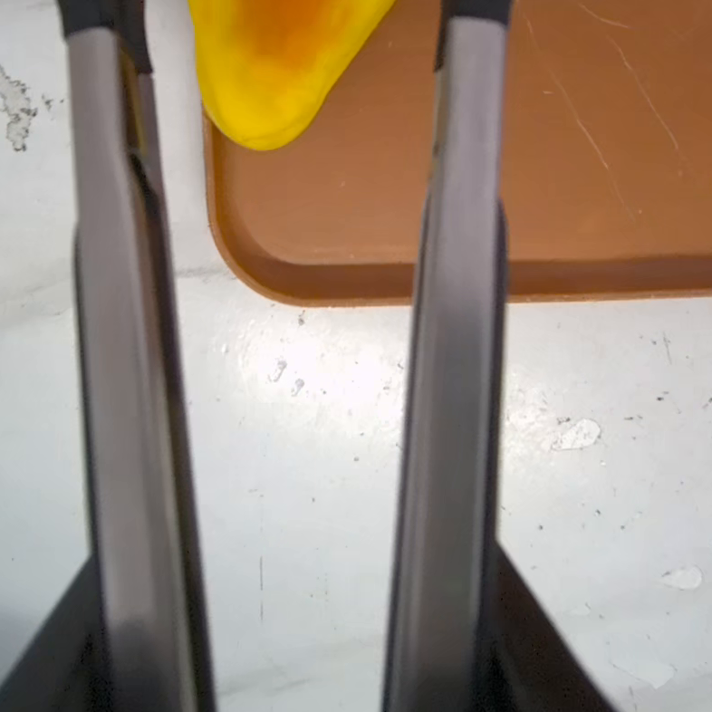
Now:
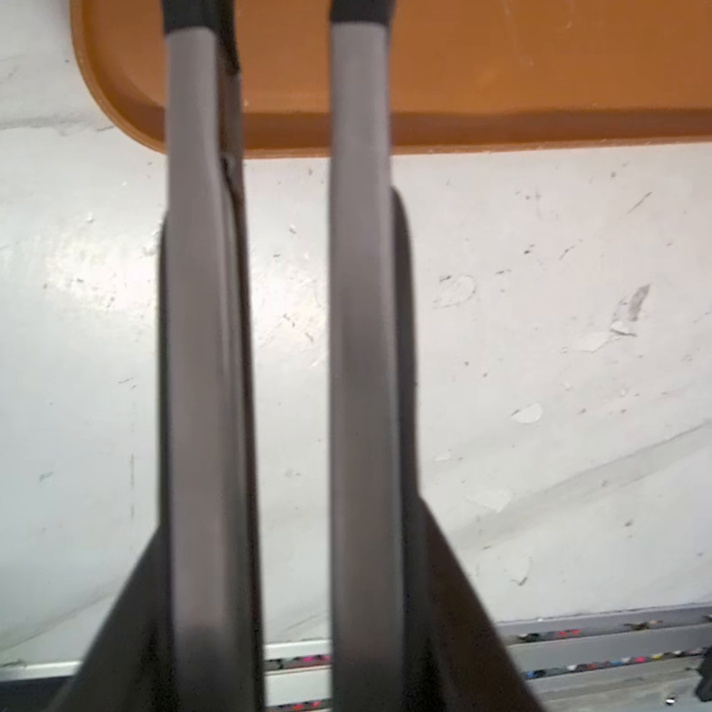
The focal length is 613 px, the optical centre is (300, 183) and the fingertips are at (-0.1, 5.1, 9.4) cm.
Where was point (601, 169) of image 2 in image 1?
out of view
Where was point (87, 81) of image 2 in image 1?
[215, 239]
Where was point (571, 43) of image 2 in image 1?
[685, 192]
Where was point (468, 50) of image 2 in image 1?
[565, 202]
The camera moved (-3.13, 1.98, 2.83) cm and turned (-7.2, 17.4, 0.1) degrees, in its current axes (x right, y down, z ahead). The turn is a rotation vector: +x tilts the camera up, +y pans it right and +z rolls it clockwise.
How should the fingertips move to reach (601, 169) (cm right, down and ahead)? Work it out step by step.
In image 1: out of view, so can't triangulate
Estimated depth ~ 25.3 cm
Right of the camera = (x - centre x) * depth / focal length = (601 - 300) * 25.3 / 613 = 12.4 cm
Down from the camera = (y - centre y) * depth / focal length = (169 - 183) * 25.3 / 613 = -0.6 cm
Offset = (right, down, depth) - fingertips = (12.4, -0.6, 25.3) - (-0.1, 5.1, 9.4) = (12.5, -5.7, 15.9) cm
Between the fingers? no
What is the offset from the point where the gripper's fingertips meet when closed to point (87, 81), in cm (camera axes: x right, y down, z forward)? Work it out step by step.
In image 1: (215, 239)
Lens distortion: small, but non-square pixels can throw off triangulation
Estimated depth ~ 16.4 cm
Right of the camera ~ -5.7 cm
Down from the camera ~ -2.5 cm
Offset = (right, down, depth) - fingertips = (-5.7, -2.5, 16.4) - (-0.1, 5.1, 9.4) = (-5.6, -7.6, 7.0) cm
Between the fingers? no
